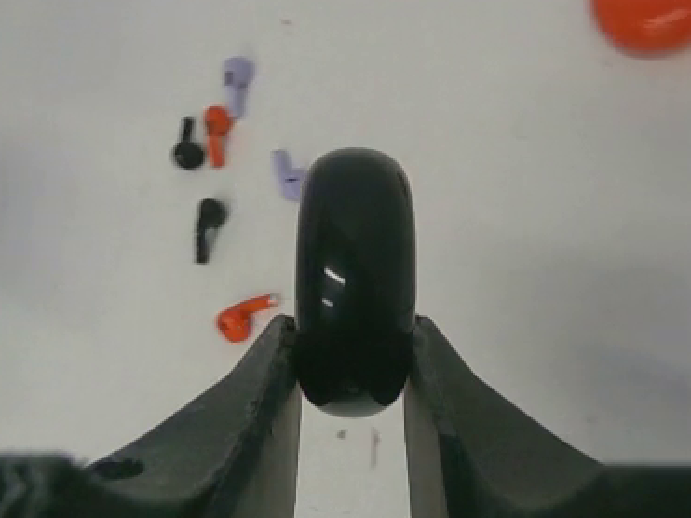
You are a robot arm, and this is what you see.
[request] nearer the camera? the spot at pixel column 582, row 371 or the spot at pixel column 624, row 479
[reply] the spot at pixel column 624, row 479
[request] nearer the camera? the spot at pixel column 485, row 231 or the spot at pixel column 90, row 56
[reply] the spot at pixel column 485, row 231
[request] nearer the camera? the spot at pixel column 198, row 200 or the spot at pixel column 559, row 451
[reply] the spot at pixel column 559, row 451
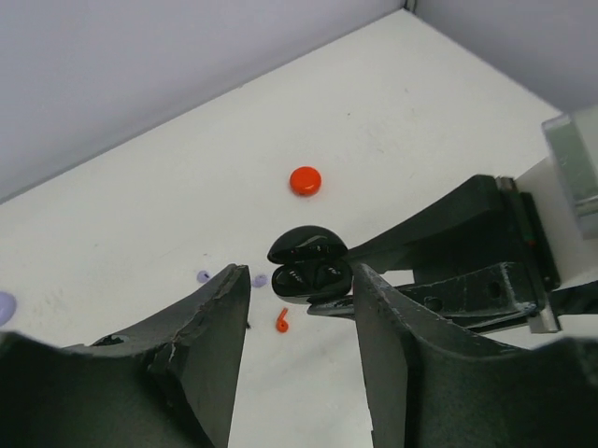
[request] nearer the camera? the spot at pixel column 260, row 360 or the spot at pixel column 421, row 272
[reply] the spot at pixel column 421, row 272
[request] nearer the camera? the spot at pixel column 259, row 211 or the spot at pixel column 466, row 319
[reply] the spot at pixel column 466, row 319
